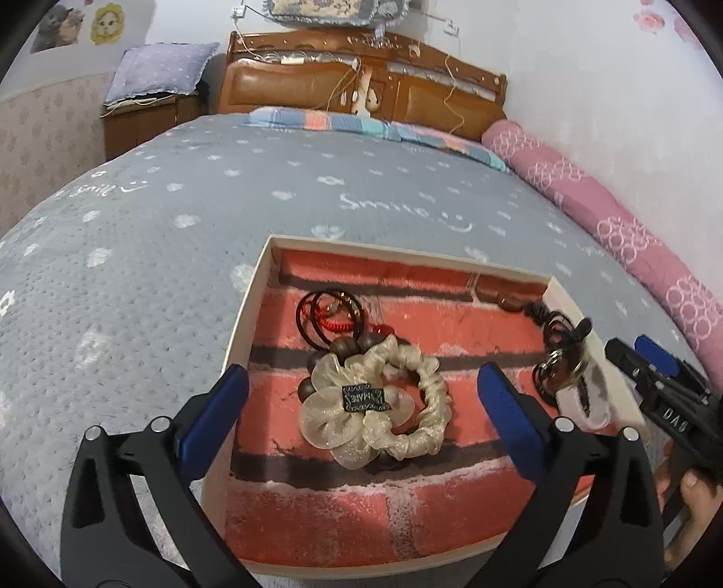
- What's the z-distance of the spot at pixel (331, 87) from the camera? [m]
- 1.247 m or so.
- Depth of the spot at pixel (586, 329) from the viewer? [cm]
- Around 20.9 cm.
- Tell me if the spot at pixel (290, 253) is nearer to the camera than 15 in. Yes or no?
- yes
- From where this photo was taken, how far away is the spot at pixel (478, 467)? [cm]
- Maybe 13.8 cm.
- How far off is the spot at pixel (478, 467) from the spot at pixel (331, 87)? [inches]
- The distance is about 65.5 in.
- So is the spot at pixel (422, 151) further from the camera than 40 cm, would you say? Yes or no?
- yes
